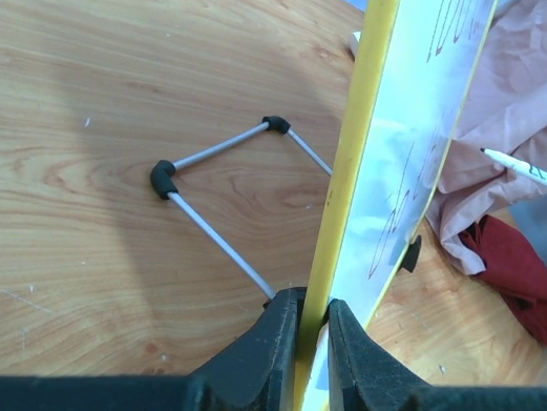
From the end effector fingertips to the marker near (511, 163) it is 10.8in.
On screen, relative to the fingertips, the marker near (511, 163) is higher.
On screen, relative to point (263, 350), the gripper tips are higher.
